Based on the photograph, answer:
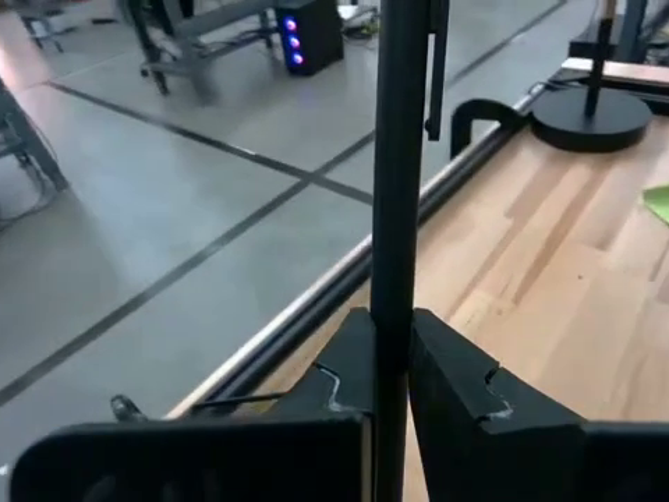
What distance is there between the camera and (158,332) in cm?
173.3

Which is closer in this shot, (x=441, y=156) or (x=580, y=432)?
(x=580, y=432)

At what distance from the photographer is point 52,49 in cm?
528.2

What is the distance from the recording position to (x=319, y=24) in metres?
3.530

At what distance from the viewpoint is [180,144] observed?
3012mm

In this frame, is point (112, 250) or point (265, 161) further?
point (265, 161)

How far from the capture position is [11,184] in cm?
284.0

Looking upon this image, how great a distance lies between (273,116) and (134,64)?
2.228 meters

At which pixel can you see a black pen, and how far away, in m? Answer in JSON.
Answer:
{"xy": [400, 166], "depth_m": 0.090}

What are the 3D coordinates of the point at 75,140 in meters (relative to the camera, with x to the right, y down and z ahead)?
(-1.826, -0.786, 3.307)

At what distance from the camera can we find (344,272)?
481mm

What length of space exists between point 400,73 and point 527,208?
488 millimetres

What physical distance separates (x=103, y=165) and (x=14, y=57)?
3.427 meters

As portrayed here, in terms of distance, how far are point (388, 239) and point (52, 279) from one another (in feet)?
7.785

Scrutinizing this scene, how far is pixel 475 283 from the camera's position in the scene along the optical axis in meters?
0.449

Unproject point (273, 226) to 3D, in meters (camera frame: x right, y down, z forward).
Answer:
(-0.280, -0.115, 2.147)

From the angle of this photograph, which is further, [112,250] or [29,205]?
[29,205]

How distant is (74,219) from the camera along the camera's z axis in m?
2.466
